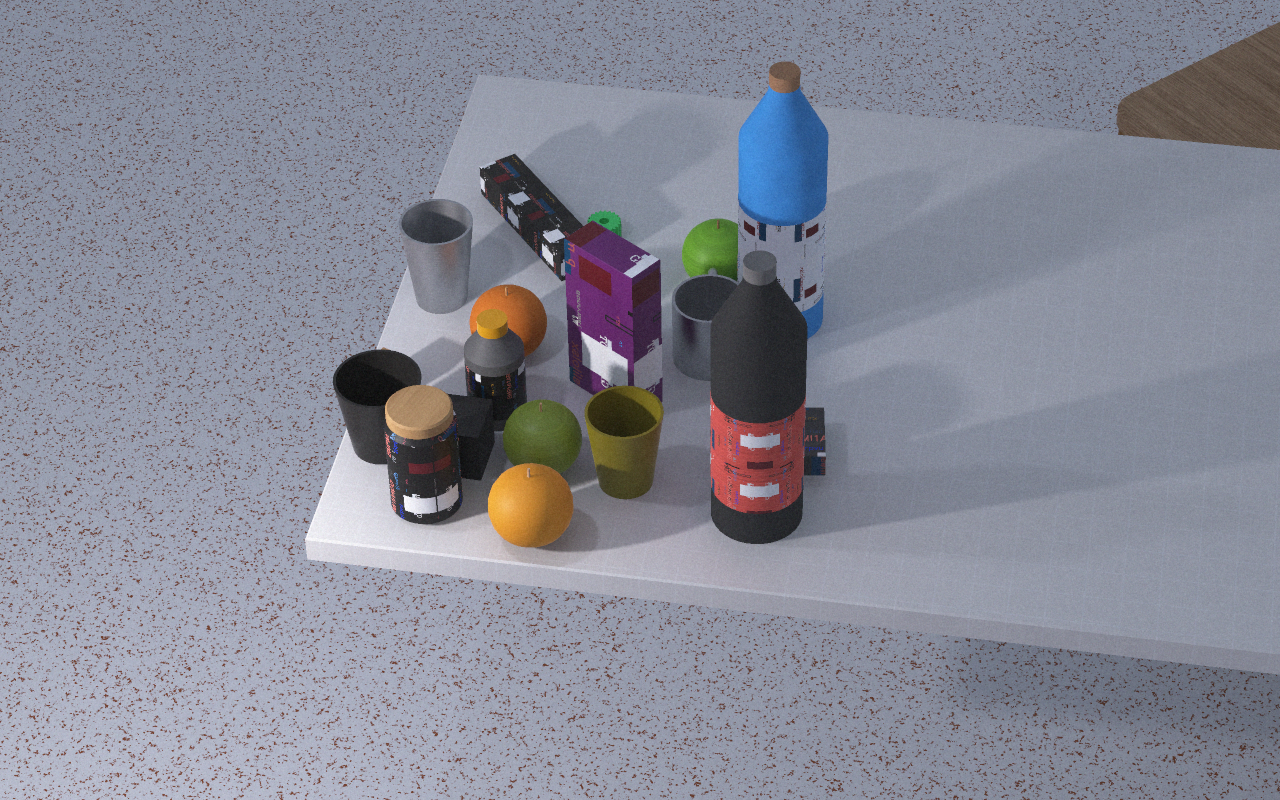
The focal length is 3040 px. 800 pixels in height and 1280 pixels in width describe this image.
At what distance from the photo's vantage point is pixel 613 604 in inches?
145.71

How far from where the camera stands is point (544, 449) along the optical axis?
2.909 m

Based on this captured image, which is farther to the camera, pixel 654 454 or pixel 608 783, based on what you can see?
pixel 608 783

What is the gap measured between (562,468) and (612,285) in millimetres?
183

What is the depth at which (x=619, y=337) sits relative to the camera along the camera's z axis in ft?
9.700

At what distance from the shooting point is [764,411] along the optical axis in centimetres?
277.0

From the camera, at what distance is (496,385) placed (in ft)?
9.731

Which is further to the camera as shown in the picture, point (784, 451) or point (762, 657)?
point (762, 657)

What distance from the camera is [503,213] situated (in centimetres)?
325.3

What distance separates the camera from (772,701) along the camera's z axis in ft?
11.741

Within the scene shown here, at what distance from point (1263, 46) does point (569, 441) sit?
1.278 m

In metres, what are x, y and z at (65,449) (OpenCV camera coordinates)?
(-0.742, 0.064, 3.925)

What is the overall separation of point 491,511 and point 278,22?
194.5 cm

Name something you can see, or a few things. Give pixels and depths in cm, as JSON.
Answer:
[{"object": "cup", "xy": [624, 439], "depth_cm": 286.4}]

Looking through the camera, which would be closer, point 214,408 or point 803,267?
point 803,267

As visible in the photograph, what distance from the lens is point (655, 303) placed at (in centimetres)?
294.1

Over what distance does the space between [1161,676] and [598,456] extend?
996 millimetres

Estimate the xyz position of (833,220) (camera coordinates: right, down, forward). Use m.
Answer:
(0.207, -0.192, 3.247)
